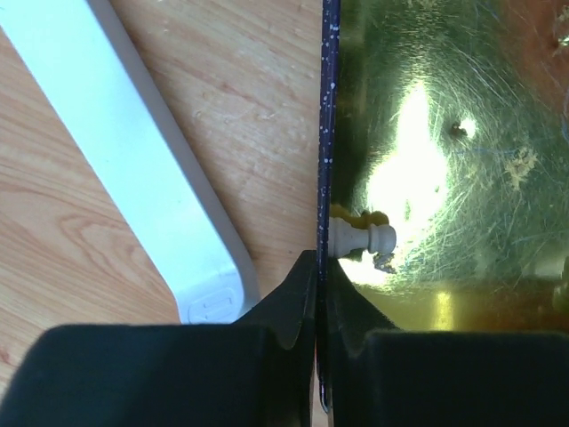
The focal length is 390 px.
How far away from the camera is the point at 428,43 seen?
0.133 metres

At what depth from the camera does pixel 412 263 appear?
0.157 metres

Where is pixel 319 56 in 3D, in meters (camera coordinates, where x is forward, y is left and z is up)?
(0.142, -0.013, 0.058)

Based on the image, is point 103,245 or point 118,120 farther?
point 103,245

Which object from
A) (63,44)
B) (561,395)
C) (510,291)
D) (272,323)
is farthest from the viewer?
(510,291)

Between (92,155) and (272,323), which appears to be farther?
(92,155)

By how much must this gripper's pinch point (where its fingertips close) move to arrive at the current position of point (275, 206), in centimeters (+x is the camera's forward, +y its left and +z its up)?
(1.3, 1.8, 2.3)

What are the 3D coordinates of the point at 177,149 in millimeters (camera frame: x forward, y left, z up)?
(144, 38, 23)

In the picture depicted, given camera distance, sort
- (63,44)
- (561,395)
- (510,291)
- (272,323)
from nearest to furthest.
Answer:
1. (561,395)
2. (272,323)
3. (63,44)
4. (510,291)

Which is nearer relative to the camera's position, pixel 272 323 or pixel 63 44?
pixel 272 323

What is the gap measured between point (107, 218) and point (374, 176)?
11.3 cm

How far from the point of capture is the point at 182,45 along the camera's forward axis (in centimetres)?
14.6

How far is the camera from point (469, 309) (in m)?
0.161

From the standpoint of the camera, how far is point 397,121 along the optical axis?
141 millimetres

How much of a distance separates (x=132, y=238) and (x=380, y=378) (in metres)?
0.158

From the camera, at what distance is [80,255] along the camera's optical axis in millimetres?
176

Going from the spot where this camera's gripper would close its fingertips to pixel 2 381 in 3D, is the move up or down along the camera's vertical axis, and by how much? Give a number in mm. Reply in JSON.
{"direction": "down", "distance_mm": 62}

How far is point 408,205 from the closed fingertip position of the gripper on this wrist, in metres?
0.042

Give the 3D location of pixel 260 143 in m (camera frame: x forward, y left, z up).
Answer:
(0.154, 0.009, 0.028)

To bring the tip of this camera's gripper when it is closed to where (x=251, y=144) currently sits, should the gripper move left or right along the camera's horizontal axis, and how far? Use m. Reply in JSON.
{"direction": "left", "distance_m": 0.027}

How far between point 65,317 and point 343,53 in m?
0.169

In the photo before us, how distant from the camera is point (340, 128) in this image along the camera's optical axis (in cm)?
14.4

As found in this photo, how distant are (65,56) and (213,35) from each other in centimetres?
4.9

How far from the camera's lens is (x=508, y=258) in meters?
0.153

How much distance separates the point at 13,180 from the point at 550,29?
8.49 inches

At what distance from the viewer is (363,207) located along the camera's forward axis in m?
0.152

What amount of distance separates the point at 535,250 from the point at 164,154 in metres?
0.152
